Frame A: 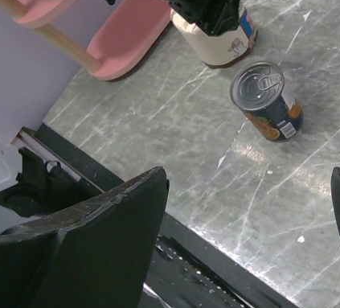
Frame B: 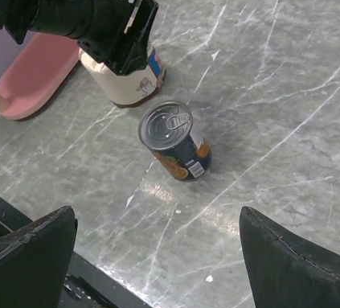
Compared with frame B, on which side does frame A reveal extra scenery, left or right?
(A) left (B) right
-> A
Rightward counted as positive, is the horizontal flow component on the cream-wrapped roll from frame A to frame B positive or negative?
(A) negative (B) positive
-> A
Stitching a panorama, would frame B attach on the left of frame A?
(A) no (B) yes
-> A
